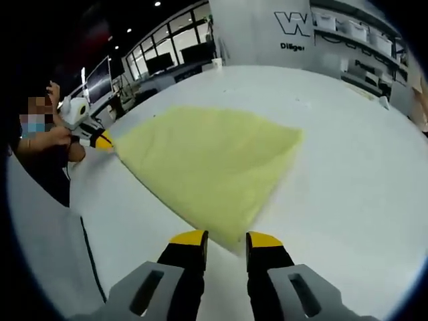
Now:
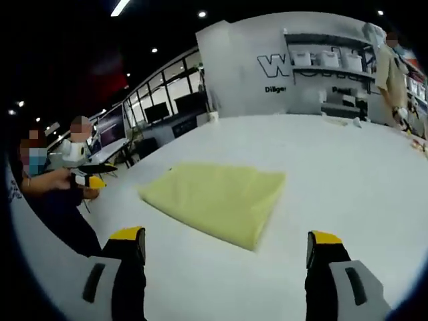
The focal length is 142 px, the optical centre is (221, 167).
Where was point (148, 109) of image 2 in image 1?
[149, 60]
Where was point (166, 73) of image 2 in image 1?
[172, 26]
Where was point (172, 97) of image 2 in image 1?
[178, 48]
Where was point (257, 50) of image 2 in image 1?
[274, 5]
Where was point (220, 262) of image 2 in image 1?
hidden
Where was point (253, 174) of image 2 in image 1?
[257, 123]
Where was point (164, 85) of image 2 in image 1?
[170, 38]
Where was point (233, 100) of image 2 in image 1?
[245, 52]
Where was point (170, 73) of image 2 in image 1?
[177, 25]
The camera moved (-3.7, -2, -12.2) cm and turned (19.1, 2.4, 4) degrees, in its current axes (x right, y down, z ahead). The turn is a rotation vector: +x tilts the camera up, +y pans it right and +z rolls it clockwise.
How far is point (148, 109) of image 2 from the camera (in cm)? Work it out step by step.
Match in image 1: (149, 60)
Lens distortion: too large to triangulate
Estimated depth ≈ 262.2 cm
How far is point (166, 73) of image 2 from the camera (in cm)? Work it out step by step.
Match in image 1: (172, 26)
Lens distortion: too large to triangulate
Estimated depth ≈ 358.6 cm
